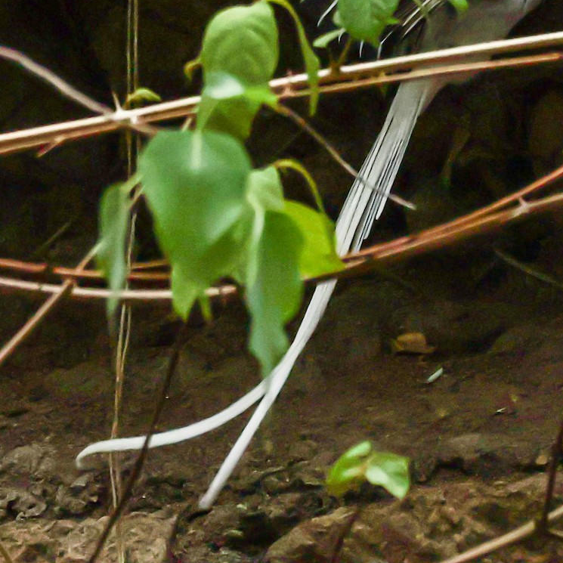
Question: Measure the spot at pixel (x=209, y=242) to the green leaf located at (x=198, y=207), straight line. In m, please. Leave out the unit.
Answer: 0.020

Question: what depth is the green leaf located at (x=198, y=207) at
In m, please. Leave out the unit.
Answer: 0.678

Question: Estimate how far from the lens the spot at pixel (x=209, y=242) is. In m, please. Leave out the unit.
Answer: 0.675

Question: how far apart the spot at pixel (x=178, y=145) and the spot at pixel (x=286, y=265)
In m, please. Leave out the unit.
Answer: 0.091

Question: how far away is the spot at pixel (x=178, y=145) from the camera in this shot
In m, please. Leave out the unit.
Answer: 0.689

Question: What is the distance between the camera and the spot at pixel (x=286, y=265)? In m, please. Leave out the unit.
Answer: 0.709

Question: Distance of the spot at pixel (x=191, y=145) from the lens? In m, please. Leave out the unit.
Answer: 0.690

